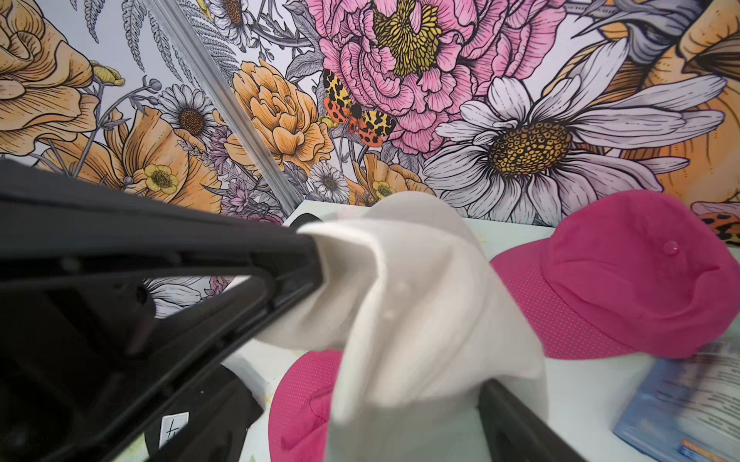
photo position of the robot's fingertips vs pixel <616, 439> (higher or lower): higher
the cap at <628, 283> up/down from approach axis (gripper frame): down: 7.0 centimeters
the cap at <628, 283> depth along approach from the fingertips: 16.5 centimeters
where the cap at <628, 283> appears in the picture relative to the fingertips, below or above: above
